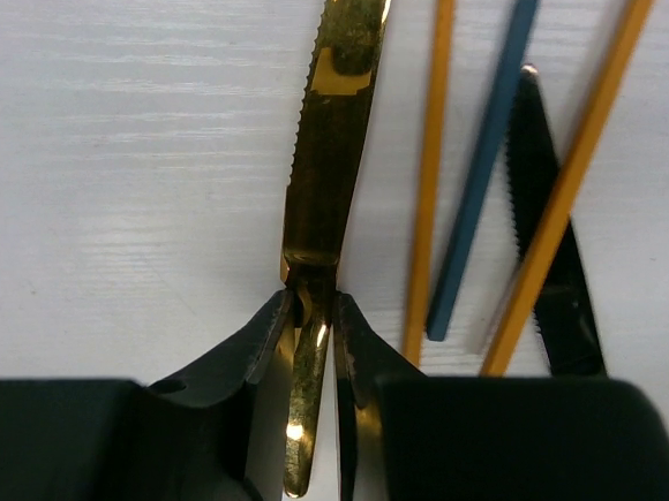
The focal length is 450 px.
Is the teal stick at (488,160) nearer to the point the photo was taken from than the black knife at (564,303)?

Yes

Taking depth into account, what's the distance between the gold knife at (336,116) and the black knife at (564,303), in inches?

Roughly 3.9 inches

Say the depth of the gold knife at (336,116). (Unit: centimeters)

Roughly 11.9 centimeters

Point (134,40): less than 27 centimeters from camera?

Yes

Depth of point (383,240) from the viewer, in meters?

Roughly 0.140 meters

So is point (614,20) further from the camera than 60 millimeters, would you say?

Yes

